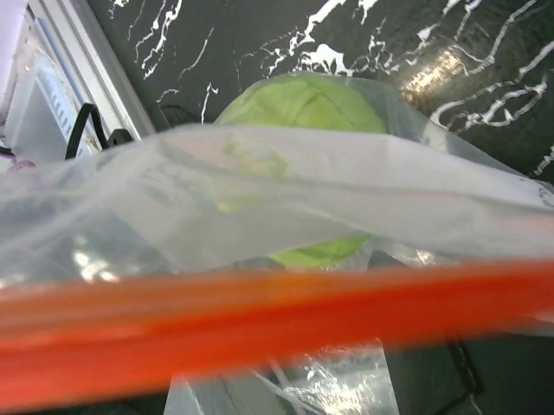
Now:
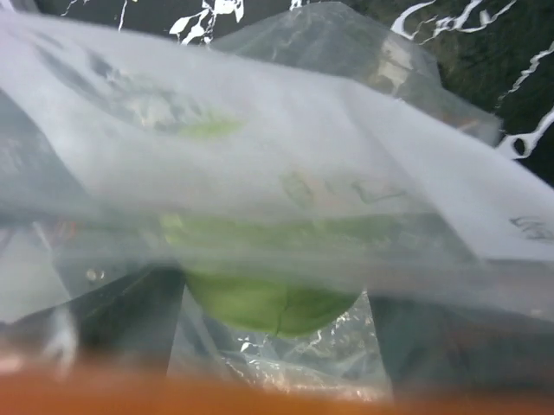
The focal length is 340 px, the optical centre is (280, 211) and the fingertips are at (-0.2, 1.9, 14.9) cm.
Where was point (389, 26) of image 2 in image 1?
[428, 117]
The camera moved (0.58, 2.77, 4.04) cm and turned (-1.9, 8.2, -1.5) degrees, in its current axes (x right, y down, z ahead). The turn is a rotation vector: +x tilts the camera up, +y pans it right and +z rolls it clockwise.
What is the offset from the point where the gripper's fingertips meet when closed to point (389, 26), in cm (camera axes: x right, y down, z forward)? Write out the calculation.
Same point in image 1: (428, 117)
Lens distortion: small
With the camera's turn undone = (428, 117) rotated by (1.9, -8.2, 1.5) degrees = (377, 113)
Shift in y = 113 − 26 = 87 px
Pixels from centre = 113 − 211 = -98 px
Depth = (focal length × move down − pixels from centre × move ahead) / shift = (340 × 2.77 − (-98) × 4.04) / 87 = (941.8 − (-395.92)) / 87 = 1337.72 / 87 = 15.4 cm
Right of the camera = (x − centre x) × depth / focal length = (389 − 280) × 15.4 / 340 = 4.9 cm
Down from the camera = (y − centre y) × depth / focal length = (26 − 211) × 15.4 / 340 = -8.4 cm
From the fingertips = (right, down, depth) − fingertips = (4.9, -8.4, 15.4) − (-0.2, 1.9, 14.9) = (5.1, -10.3, 0.5) cm
Is that point where the fingertips would close? no
